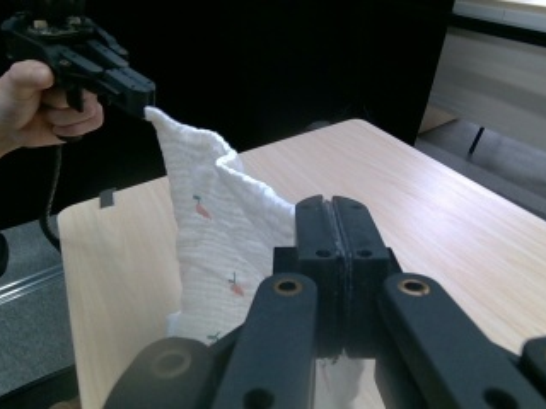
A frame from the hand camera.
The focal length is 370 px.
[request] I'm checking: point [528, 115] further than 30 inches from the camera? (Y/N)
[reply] Y
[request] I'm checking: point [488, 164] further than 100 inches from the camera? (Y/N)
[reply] N
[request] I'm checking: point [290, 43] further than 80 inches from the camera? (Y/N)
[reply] N
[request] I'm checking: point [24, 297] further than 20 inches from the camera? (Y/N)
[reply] Y
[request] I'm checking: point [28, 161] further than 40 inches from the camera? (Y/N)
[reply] Y
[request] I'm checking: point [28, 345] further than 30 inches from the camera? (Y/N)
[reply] Y
